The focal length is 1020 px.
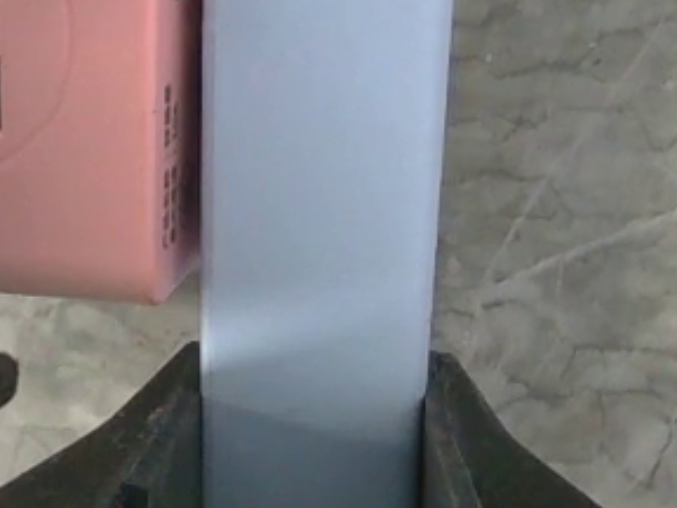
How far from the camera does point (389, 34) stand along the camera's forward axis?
10.8 cm

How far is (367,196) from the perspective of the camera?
11.3 centimetres

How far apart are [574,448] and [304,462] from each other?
0.073 metres

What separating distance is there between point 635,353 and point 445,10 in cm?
8.7

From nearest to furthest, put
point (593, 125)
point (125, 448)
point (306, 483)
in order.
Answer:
1. point (125, 448)
2. point (306, 483)
3. point (593, 125)

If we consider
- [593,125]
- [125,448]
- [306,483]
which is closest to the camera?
[125,448]

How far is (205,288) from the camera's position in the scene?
11.6cm

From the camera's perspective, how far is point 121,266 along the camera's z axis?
0.359ft

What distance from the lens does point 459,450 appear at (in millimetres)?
102

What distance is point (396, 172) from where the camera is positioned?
4.44 inches

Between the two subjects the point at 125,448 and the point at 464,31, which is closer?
the point at 125,448

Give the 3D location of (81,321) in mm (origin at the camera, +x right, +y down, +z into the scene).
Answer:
(-54, 14, 216)

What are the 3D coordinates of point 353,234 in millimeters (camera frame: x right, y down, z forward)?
(2, -2, 115)

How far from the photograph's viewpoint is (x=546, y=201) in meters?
0.178

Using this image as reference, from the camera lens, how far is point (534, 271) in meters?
0.179

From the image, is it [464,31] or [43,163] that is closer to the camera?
[43,163]

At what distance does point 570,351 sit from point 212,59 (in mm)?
95

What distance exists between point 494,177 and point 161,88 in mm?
89

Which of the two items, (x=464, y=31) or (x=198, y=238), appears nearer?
(x=198, y=238)

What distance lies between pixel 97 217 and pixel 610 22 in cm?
10.3

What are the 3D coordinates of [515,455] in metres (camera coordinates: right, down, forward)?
(0.017, 0.020, 0.100)

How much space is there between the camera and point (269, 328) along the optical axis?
11.8 centimetres

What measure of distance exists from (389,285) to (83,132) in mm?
37
